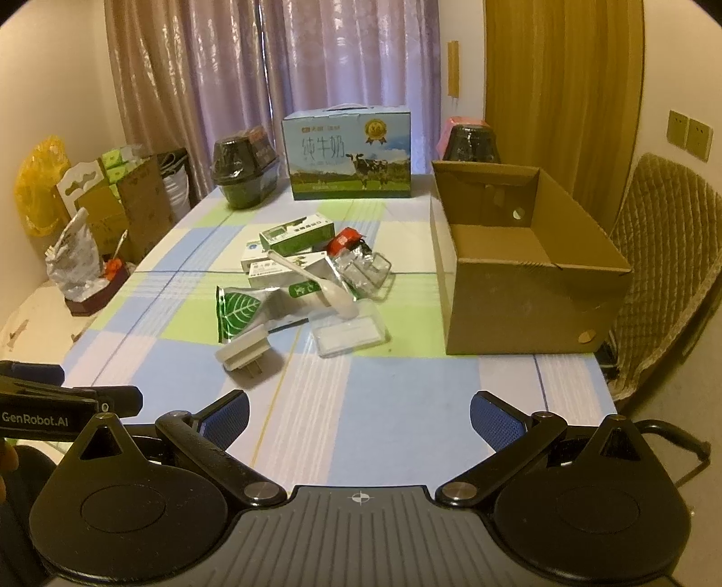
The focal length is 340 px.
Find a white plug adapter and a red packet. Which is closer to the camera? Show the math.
White plug adapter: at (246, 351), depth ≈ 35.6 cm
Red packet: at (343, 238), depth ≈ 56.1 cm
Compare the depths: 35.6 < 56.1
Closer: white plug adapter
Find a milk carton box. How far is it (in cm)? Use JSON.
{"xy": [350, 155], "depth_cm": 67.6}
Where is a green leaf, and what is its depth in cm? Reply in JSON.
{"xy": [246, 312], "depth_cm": 42.6}
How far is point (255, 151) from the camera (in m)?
0.690
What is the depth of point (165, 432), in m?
0.074
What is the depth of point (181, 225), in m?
0.731
